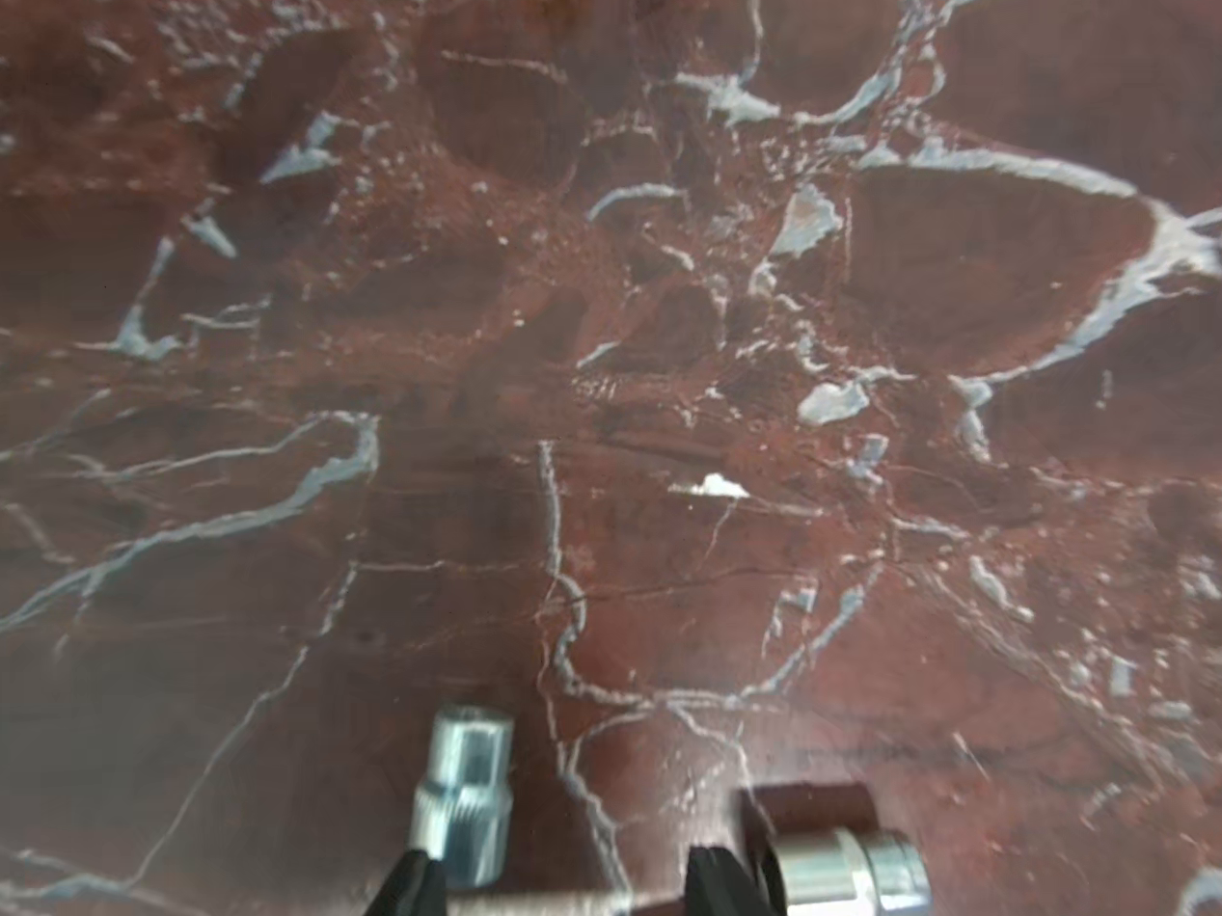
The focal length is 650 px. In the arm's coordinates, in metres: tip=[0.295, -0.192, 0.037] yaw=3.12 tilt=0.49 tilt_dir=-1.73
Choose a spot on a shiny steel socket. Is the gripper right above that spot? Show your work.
Shiny steel socket: at (465, 801)
Going straight down, the gripper lands at: (552, 799)
Error right in the picture ≈ -0.015 m
Error up in the picture ≈ 0.006 m
Picture right, in the arm's axes = (cos(yaw), sin(yaw)) = (cos(3.12), sin(3.12)) = (-1.000, 0.022)
Picture up, in the arm's axes = (-sin(yaw), cos(yaw)) = (-0.022, -1.000)
Move = error right × picture right + error up × picture up = -0.015 × (-1.000, 0.022) + 0.006 × (-0.022, -1.000) = (0.015, -0.006) m
Goal = tip + move = (0.295, -0.192) + (0.015, -0.006) = (0.310, -0.198) m
Distance to move = √(0.015² + (-0.006)²) = 0.016 m
Lined up (within 0.02 m)? 0.016 < 0.02, so yes
